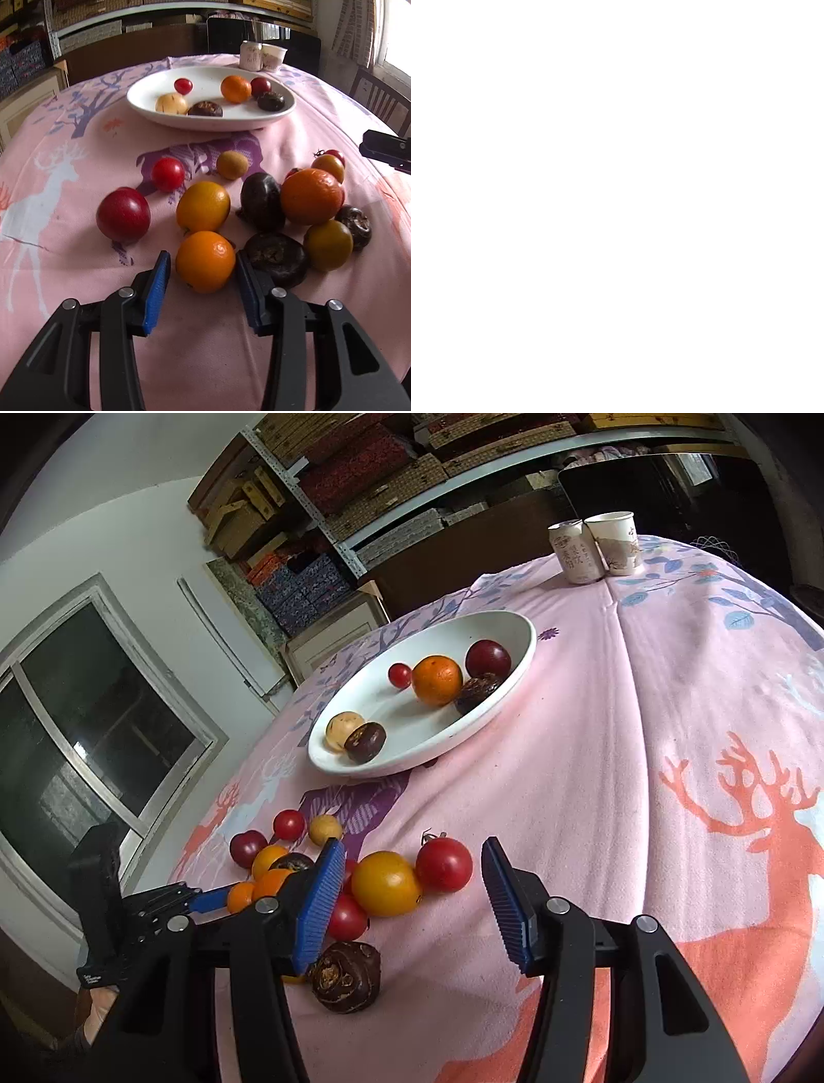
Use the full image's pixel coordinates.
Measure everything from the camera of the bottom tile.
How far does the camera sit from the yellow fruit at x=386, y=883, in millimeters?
152mm
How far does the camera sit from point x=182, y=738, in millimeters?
1197mm
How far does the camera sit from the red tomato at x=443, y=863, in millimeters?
149mm
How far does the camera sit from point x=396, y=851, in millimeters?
201mm
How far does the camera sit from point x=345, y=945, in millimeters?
145mm
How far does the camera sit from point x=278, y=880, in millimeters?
163mm
